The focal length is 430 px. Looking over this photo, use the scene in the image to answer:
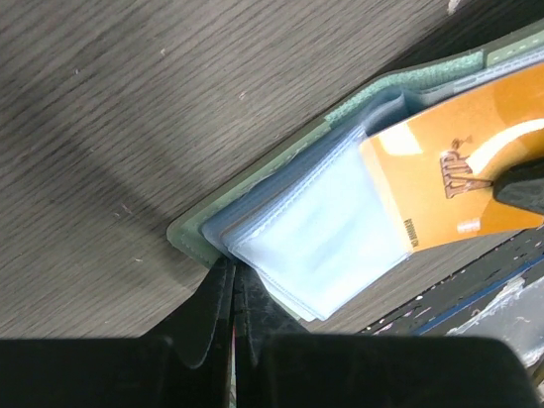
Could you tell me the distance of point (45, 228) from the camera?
10.6 centimetres

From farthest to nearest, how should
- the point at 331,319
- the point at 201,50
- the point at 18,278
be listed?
the point at 331,319, the point at 18,278, the point at 201,50

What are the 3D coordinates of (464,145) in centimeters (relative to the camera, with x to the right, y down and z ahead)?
(5.9, -1.8, 13.6)

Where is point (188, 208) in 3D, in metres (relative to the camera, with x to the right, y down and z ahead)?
(-0.025, 0.001, 0.125)

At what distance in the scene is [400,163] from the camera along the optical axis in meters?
0.137

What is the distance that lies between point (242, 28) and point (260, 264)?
77 millimetres

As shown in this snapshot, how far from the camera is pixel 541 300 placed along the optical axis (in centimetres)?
42.0

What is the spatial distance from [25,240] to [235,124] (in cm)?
6.2

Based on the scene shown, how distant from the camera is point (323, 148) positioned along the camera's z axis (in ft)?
0.408

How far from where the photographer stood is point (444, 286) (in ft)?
0.913

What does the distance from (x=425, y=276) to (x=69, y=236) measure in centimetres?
20.2

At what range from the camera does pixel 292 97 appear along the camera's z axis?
114mm

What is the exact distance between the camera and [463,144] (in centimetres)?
13.6

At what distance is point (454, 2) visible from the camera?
11.6cm

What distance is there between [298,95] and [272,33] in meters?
0.020

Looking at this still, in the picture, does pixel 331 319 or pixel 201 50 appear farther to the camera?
pixel 331 319

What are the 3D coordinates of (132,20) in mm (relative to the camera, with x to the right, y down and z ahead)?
(-27, -36, 82)

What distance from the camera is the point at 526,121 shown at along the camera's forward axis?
0.131 m

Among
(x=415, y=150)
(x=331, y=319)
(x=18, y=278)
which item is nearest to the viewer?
(x=18, y=278)

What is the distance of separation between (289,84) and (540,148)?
0.285ft

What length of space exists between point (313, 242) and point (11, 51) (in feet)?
0.342

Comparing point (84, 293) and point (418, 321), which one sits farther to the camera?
point (418, 321)
